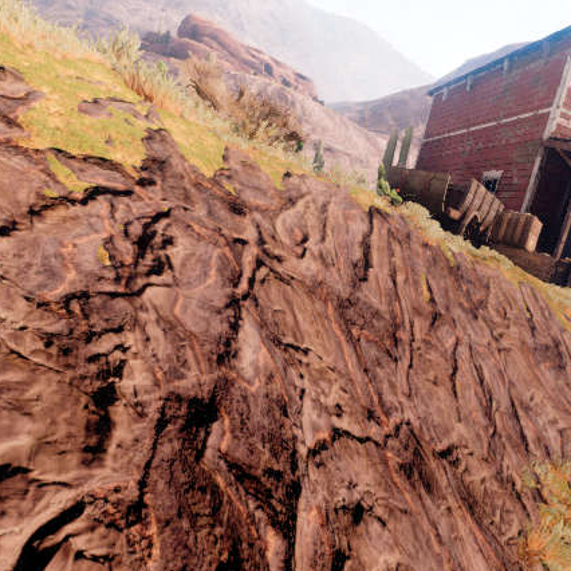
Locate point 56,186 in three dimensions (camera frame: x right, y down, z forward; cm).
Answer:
(-92, -39, 191)

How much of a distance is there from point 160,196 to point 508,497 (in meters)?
3.18

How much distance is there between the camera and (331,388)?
2465mm

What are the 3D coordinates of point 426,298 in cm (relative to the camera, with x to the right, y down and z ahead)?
(139, 13, 403)

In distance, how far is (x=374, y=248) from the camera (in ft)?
12.4

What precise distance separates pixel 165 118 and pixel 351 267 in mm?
1806

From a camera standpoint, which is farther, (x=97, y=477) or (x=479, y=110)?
(x=479, y=110)

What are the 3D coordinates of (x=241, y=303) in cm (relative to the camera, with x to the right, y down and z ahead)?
(-20, 10, 218)

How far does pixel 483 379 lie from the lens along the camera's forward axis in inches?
146

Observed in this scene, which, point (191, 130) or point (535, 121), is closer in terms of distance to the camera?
point (191, 130)

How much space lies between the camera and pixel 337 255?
3.30m

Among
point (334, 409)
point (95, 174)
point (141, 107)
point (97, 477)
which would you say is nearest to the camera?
point (97, 477)

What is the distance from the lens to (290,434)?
1.80 m

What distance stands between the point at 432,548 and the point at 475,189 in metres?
6.76

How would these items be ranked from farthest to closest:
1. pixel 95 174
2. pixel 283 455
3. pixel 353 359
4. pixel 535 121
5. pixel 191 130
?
1. pixel 535 121
2. pixel 191 130
3. pixel 353 359
4. pixel 95 174
5. pixel 283 455

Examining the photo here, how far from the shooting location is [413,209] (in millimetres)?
4956

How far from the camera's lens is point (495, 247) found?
24.3ft

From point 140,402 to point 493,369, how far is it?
362 centimetres

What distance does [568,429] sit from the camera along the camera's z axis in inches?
157

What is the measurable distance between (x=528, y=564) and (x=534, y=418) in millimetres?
1549

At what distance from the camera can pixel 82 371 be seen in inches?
51.4

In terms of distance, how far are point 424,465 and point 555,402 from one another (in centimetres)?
261

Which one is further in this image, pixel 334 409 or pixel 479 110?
pixel 479 110
